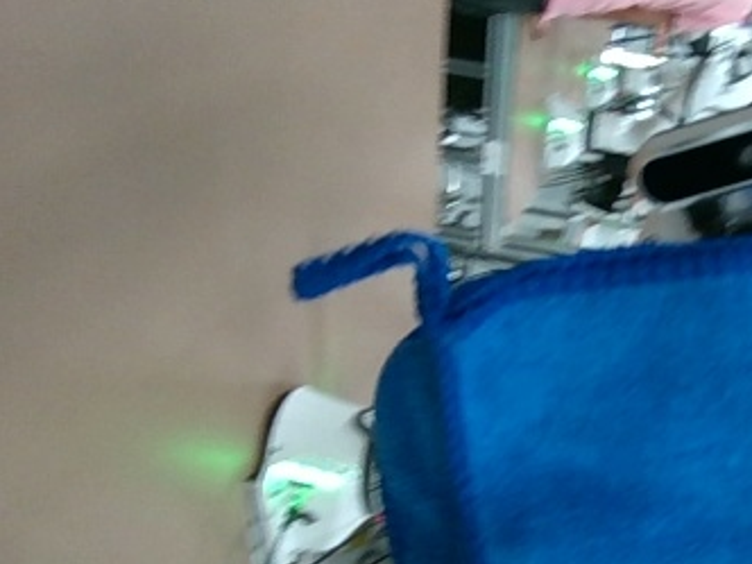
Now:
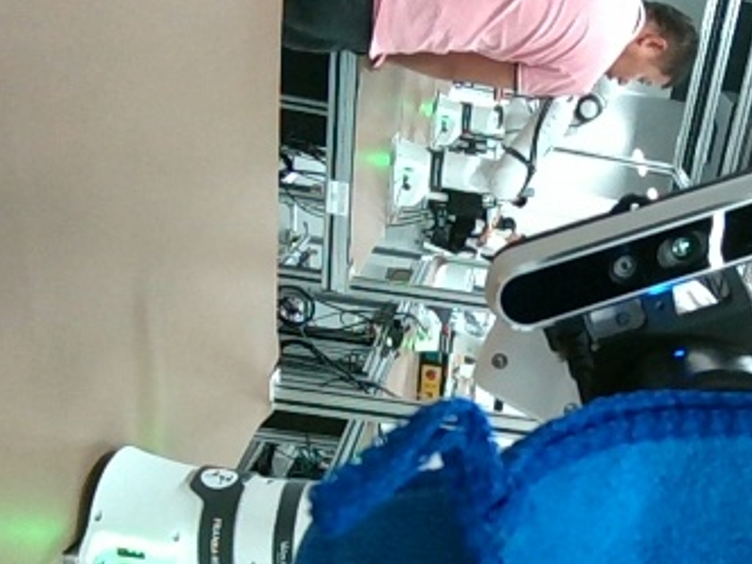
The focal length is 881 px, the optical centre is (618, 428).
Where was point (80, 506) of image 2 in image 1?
[260, 438]
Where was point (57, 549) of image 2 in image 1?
[240, 476]
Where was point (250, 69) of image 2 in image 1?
[417, 33]
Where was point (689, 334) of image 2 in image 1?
moved
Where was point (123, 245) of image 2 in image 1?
[302, 201]
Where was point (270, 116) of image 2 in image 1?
[434, 78]
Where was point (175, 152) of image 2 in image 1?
[349, 114]
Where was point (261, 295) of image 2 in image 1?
hidden
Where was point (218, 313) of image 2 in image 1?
hidden
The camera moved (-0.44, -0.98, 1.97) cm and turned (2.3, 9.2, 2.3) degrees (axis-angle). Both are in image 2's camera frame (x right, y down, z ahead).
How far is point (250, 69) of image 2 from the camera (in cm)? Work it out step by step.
Match in image 1: (417, 33)
Lens distortion: small
With the camera's turn undone = (417, 33) rotated by (-2.3, -9.2, -2.3) degrees = (250, 67)
Disparity in y = 67 - 69 = -2 px, too small to triangulate
Estimated depth ~ 125.8 cm
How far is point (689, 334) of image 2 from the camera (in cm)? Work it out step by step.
Match in image 1: it moved, so can't triangulate
Estimated depth ~ 29.5 cm
